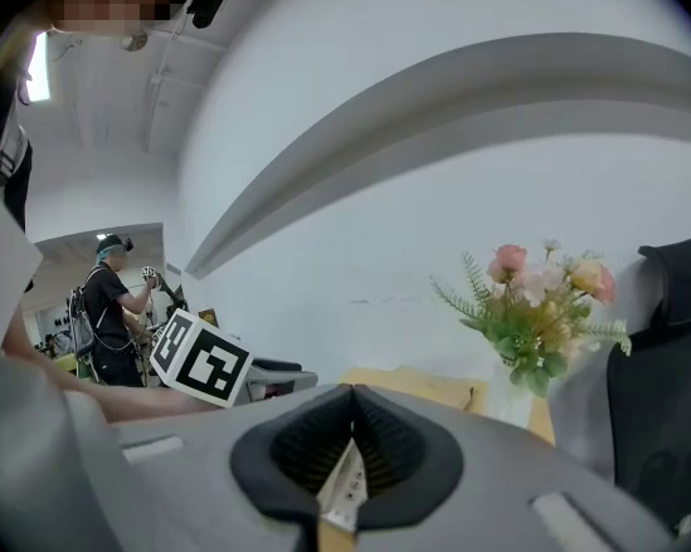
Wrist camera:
Input: In the actual world, the surface at <378, 187> is how far from the surface at <293, 200>? [m]
Output: 0.376 metres
Input: What's the straight distance from the surface at <431, 171> over to the surface at <332, 317>? [m]
Output: 0.576 metres
Input: Estimate the distance that separates the surface at <353, 215> and the surface at <330, 341>. [m]
Output: 0.488 metres
Input: Find the depth of the surface at <332, 317>. [m]
Output: 0.710 metres
Input: Which one is more in the foreground, the surface at <507, 195> or the surface at <431, 171>?
Output: the surface at <507, 195>
Input: Who's closer to the camera, the surface at <378, 187> or the surface at <293, 200>?
Output: the surface at <378, 187>
